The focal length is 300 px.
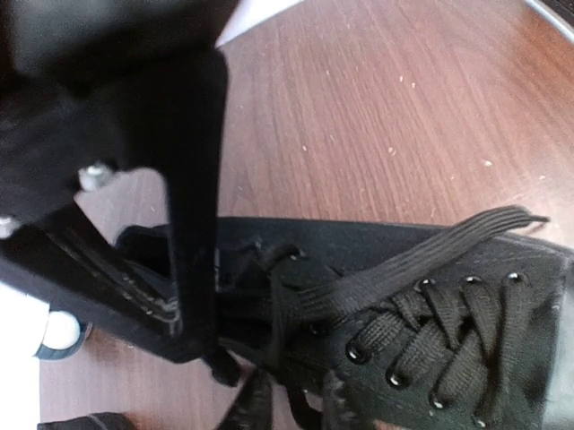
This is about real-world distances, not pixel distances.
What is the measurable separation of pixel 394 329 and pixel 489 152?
11.7 centimetres

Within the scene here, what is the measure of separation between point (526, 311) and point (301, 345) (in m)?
0.078

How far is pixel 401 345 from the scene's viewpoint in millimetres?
87

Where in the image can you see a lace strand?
(304, 411)

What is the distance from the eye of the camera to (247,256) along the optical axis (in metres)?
0.118

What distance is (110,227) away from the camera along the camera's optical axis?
11.90 inches

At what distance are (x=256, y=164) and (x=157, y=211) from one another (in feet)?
0.372

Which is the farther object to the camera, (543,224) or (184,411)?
(184,411)

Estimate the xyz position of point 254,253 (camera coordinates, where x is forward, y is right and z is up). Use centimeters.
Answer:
(11.8, -1.6, -1.1)

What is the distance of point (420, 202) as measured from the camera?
0.497 feet

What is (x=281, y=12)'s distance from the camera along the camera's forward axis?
30.8cm

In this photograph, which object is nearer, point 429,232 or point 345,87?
point 429,232

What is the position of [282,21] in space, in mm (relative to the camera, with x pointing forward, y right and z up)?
(294, -14, 233)

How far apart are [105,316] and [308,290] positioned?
6.4 cm

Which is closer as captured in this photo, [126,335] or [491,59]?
[126,335]

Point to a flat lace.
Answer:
(430, 251)

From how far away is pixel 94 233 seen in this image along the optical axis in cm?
7.1

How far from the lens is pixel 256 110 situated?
0.808 feet

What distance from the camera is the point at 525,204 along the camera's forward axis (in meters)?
0.122
